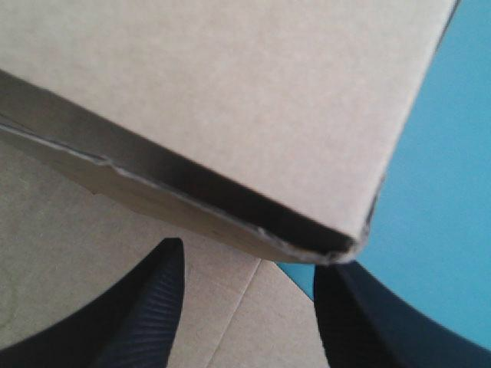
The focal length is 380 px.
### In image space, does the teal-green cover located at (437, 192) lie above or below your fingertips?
above

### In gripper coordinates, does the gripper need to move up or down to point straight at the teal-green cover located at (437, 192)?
down

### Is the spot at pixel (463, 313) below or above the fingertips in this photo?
below

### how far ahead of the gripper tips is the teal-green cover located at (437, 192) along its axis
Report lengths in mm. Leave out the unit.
148

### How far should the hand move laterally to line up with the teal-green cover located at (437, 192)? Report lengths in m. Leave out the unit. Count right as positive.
+0.137

